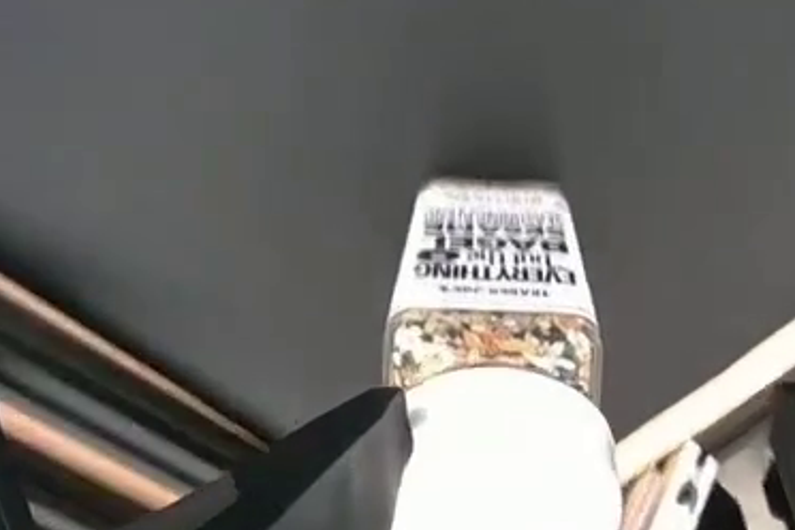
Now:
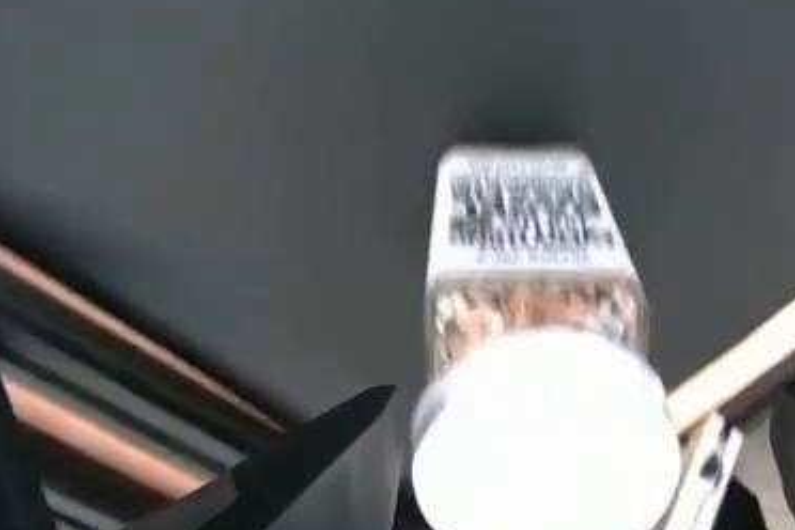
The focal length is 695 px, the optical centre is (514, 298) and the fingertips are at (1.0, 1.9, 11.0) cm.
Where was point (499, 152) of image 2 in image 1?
[475, 187]
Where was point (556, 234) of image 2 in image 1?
[520, 270]
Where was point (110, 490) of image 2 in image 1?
[93, 503]
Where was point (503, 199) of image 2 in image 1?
[473, 234]
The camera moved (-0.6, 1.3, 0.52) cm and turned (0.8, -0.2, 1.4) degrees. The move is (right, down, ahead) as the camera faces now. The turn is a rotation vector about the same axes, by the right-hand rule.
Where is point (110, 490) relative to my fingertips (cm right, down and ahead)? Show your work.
Match in image 1: (93, 503)
Lens distortion: small
Without the rotation = (93, 503) rotated by (-0.8, 0.2, -1.4) degrees = (100, 523)
Disparity in y = 523 - 490 = 33 px
Pixels from centre = 523 - 298 = 225 px
Depth = (focal length * move down - pixels from centre * move ahead) / disparity = (695 * 1.3 - 225 * 0.52) / 33 = (903.5 - 117) / 33 = 786.5 / 33 = 23.8 cm
Right of the camera: about -14.0 cm
Down from the camera: about 6.6 cm
From the fingertips = (right, down, depth) - fingertips = (-14.0, 6.6, 23.8) - (1.0, 1.9, 11.0) = (-15.0, 4.7, 12.8) cm
Is that point where the fingertips would close? no
